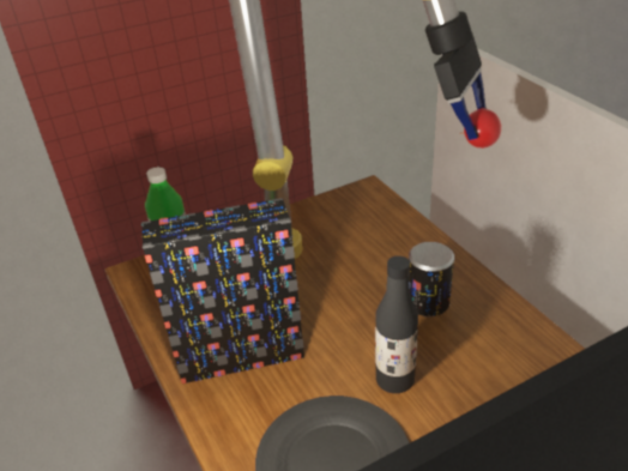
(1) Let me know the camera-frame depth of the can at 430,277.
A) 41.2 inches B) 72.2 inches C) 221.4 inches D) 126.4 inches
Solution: A) 41.2 inches
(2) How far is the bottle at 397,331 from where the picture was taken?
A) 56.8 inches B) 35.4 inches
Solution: B) 35.4 inches
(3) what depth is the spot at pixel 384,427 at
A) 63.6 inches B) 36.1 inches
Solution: B) 36.1 inches
